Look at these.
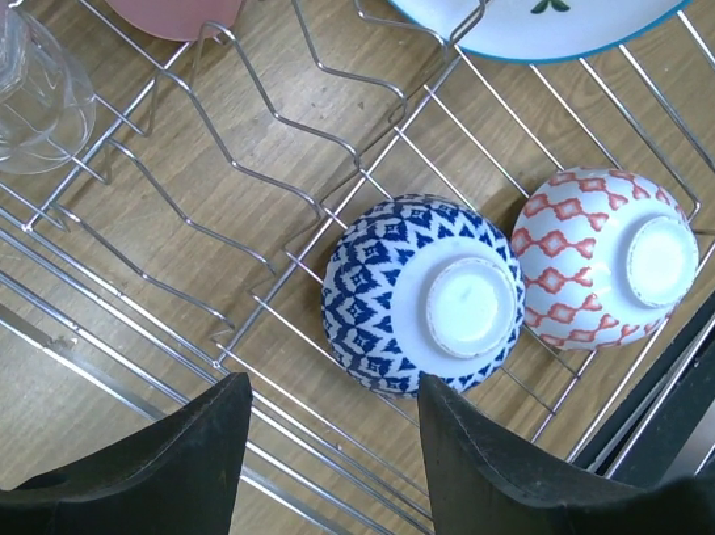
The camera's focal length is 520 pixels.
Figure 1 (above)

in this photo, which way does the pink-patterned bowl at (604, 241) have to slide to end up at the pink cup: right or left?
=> left
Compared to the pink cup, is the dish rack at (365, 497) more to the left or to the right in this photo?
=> right
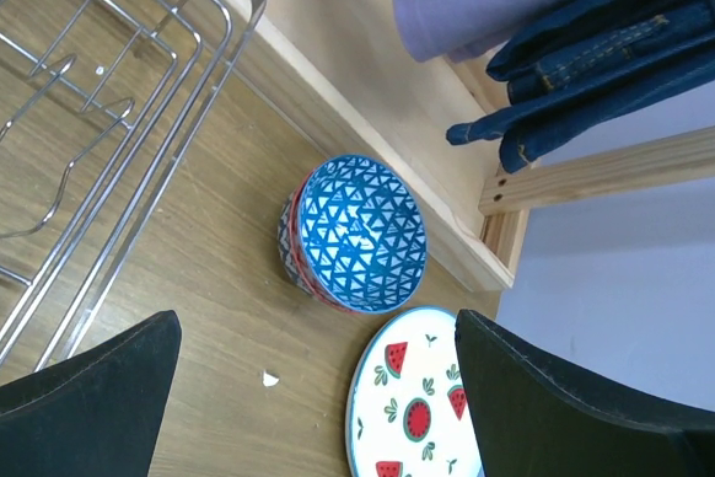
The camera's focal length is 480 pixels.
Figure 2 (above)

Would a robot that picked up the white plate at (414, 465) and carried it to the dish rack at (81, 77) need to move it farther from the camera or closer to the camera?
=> closer
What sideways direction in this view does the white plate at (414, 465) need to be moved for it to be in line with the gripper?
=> left
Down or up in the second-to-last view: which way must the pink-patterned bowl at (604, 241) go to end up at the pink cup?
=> up
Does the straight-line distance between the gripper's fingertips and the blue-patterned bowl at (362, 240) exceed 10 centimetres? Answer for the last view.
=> yes
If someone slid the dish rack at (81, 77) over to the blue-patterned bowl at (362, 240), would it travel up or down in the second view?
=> down
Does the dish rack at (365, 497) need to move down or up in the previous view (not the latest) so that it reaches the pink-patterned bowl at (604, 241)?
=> up
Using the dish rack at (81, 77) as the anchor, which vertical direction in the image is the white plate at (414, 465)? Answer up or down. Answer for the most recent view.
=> down
